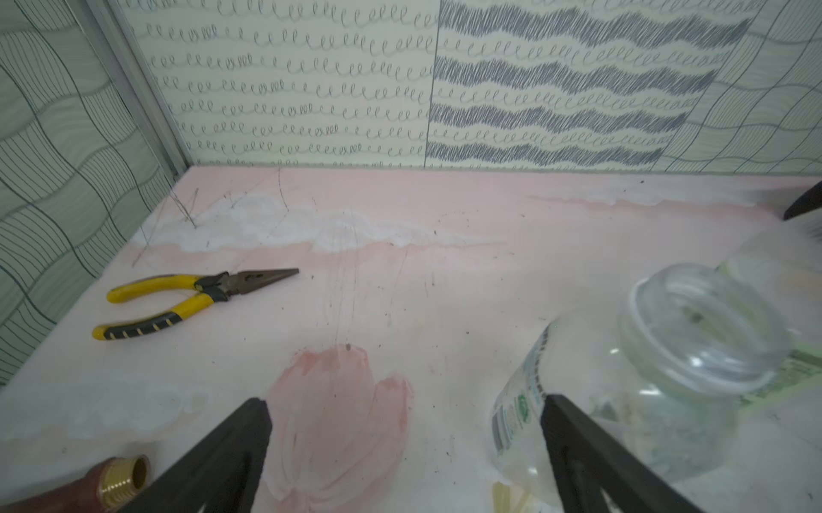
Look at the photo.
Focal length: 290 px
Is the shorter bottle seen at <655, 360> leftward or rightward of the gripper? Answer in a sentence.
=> To center on the shorter bottle seen at <655, 360>, the arm must translate right.
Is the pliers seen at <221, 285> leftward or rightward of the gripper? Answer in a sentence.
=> To center on the pliers seen at <221, 285>, the arm must translate left.
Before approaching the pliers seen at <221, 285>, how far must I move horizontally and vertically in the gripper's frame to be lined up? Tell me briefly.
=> The gripper should go 17.5 cm left and 6.4 cm down.
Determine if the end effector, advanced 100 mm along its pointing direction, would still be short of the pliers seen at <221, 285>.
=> yes
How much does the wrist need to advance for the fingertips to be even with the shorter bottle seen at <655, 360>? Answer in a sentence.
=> Moving straight along its axis, the tool tip reaches the level of the shorter bottle seen at <655, 360> after 0.8 cm.
